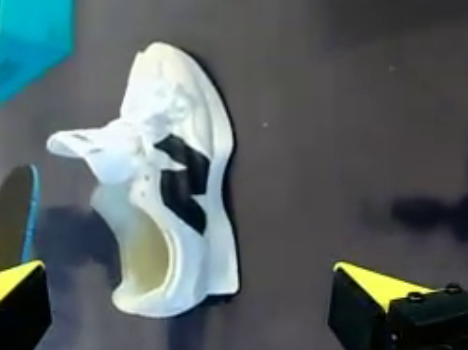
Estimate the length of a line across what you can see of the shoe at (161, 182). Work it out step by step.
Actual span ≈ 14.6 cm
Edge pixels: (96, 210), (230, 153)
Apparent span = √((230 − 96)² + (210 − 153)²) = 146 px
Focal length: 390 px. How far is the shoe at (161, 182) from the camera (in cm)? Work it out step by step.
Distance from the camera = focal length × actual span ÷ apparent span = 390 × 14.6 ÷ 146 = 39.0 cm
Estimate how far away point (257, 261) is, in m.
0.376
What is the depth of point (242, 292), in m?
0.384
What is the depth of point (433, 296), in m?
0.073
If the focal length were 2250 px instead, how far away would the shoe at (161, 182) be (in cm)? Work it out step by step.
Distance from the camera = focal length × actual span ÷ apparent span = 2250 × 14.6 ÷ 146 = 225.0 cm
